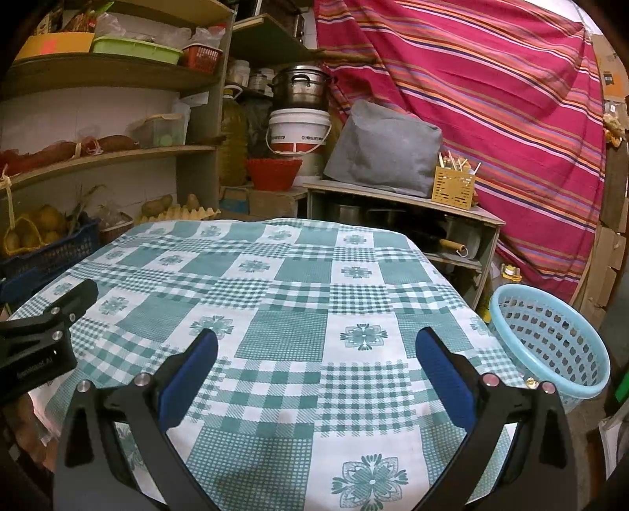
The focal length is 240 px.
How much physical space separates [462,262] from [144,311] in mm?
953

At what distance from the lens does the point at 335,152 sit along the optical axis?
40.41 inches

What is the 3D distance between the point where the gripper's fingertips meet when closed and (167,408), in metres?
0.089

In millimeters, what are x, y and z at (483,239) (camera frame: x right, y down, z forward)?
(635, -70, 758)

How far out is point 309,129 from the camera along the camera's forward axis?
3.249 feet

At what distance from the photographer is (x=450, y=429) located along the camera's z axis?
0.424 feet

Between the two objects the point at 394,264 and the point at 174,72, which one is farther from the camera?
the point at 174,72

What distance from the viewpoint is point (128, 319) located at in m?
0.219

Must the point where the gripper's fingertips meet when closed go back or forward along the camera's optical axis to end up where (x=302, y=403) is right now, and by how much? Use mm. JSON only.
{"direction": "forward", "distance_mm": 31}

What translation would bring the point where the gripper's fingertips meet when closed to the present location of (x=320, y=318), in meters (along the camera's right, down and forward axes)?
(0.004, 0.031, 0.135)

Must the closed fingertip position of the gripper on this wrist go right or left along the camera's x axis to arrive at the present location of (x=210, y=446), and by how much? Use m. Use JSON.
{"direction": "left", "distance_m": 0.073}

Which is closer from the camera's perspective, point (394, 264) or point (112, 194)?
point (394, 264)

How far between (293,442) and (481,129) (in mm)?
1309

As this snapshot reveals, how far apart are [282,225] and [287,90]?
0.793 meters

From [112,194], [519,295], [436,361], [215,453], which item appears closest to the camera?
[436,361]

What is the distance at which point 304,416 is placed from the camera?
150mm

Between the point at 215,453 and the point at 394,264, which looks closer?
the point at 215,453

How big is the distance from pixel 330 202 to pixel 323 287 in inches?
28.88

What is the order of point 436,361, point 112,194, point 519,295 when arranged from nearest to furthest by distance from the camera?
point 436,361 → point 519,295 → point 112,194

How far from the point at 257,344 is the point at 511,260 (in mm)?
1385

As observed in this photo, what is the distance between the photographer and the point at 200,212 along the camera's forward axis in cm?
85.9

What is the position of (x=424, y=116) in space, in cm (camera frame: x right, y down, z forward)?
(52.6, -68.2, 94.5)

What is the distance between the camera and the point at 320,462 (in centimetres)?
11.4

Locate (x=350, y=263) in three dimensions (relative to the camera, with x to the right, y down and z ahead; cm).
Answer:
(5.8, 1.0, 40.8)

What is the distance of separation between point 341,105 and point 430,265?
108.5 cm

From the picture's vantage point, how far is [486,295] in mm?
963

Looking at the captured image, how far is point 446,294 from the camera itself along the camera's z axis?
0.311m
